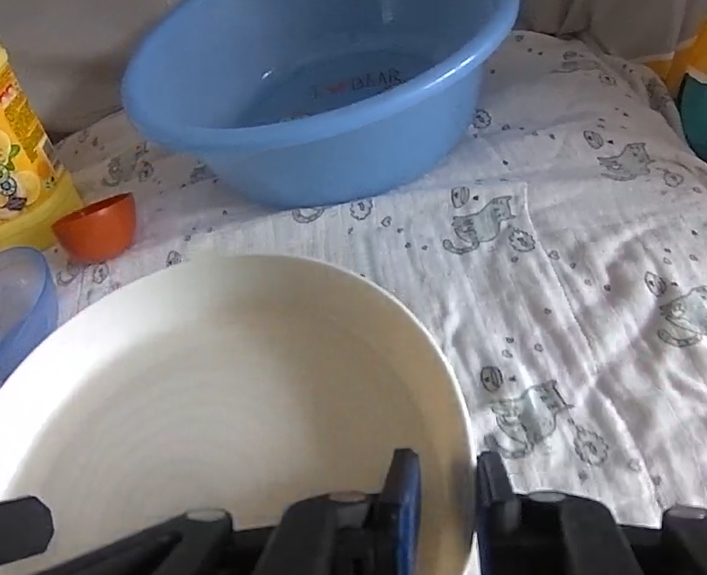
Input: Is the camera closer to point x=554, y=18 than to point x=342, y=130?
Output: no
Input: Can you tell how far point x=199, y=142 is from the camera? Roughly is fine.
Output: 346 millimeters
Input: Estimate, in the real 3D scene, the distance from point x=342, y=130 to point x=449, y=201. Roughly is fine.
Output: 94 millimeters
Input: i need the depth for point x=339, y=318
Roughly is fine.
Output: 196 millimeters
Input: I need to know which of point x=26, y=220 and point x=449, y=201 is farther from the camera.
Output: point x=26, y=220
